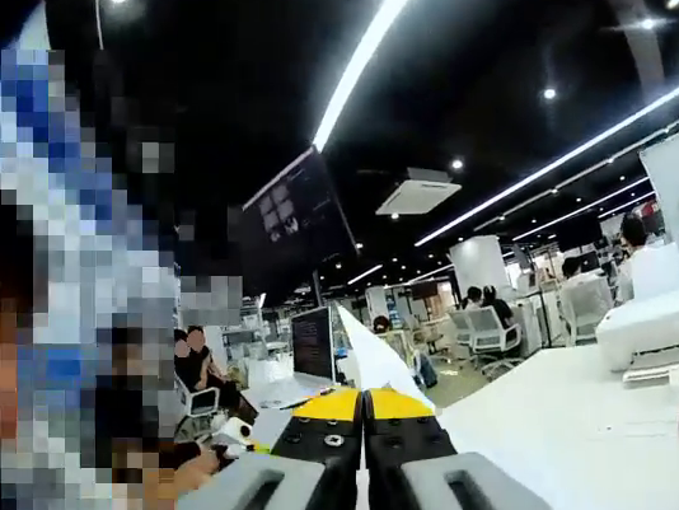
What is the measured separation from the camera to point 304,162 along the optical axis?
801 millimetres

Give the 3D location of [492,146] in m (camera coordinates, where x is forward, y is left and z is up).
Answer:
(2.922, -1.988, 1.477)

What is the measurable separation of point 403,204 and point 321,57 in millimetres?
2391

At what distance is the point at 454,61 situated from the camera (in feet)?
5.677

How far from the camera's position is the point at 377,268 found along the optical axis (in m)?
5.094

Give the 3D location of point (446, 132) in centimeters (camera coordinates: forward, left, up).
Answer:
(268.6, -120.5, 143.4)

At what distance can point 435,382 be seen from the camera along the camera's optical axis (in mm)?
2966

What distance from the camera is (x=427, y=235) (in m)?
5.143

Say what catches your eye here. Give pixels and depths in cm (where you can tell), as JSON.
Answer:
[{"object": "table", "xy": [565, 419], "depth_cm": 33.1}, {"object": "printer", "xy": [660, 330]}]

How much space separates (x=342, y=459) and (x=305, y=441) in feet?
0.044

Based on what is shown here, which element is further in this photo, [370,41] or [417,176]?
[417,176]

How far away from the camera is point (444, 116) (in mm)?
2426

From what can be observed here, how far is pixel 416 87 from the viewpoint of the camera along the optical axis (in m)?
2.038

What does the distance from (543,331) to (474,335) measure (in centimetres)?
110.3

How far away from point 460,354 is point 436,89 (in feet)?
12.717

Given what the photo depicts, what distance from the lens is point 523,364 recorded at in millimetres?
802

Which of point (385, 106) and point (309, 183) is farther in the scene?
point (385, 106)

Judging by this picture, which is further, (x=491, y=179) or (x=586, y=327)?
(x=491, y=179)
